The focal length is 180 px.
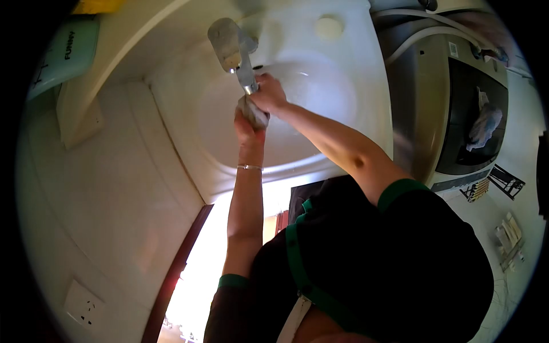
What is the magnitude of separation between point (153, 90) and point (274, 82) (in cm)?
34.1

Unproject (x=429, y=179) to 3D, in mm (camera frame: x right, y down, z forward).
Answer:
(425, 12, 375)

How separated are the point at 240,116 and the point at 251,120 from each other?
0.03m

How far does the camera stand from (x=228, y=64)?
18.7 cm

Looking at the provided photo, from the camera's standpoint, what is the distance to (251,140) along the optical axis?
39.2cm

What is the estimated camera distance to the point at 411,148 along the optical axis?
0.43 meters

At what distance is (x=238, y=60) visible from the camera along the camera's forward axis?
0.606 feet

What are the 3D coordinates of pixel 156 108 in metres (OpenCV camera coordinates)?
(-0.354, -0.189, 0.372)

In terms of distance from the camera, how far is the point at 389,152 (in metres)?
0.42

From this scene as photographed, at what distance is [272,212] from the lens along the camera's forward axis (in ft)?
5.55

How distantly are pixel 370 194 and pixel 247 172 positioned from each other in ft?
0.84

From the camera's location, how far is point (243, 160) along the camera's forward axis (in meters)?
0.39

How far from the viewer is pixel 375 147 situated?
0.26 metres

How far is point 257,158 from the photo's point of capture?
400 mm

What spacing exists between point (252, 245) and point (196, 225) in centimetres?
25.0

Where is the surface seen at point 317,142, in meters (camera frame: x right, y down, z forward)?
(0.069, -0.066, 0.339)
